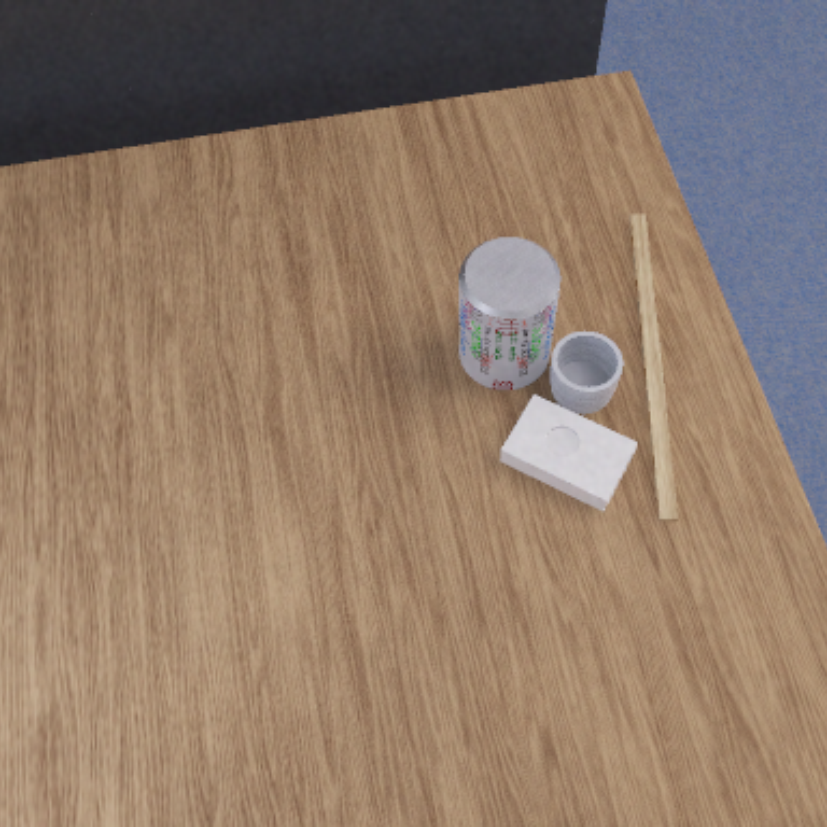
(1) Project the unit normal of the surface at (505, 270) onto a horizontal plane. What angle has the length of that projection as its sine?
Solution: Roughly 0 degrees
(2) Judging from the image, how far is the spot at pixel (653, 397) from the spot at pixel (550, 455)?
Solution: Roughly 10.4 cm
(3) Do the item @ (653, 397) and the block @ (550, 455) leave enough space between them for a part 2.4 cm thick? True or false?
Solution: False
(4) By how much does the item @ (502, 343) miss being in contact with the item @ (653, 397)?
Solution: Roughly 7.6 cm
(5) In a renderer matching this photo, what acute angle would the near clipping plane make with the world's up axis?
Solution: Roughly 61 degrees
